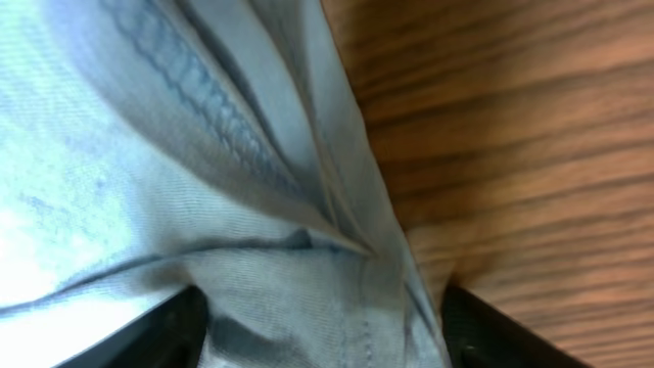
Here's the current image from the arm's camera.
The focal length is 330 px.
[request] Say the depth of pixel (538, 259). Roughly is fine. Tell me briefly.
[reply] 9 centimeters.
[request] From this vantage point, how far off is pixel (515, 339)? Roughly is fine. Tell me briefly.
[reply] About 6 centimeters.
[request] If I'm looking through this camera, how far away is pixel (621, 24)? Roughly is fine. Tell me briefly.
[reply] 6 centimeters, roughly.
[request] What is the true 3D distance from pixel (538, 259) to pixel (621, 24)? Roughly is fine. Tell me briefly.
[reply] I get 6 centimeters.
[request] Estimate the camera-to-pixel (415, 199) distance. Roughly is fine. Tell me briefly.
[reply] Looks like 8 centimeters.
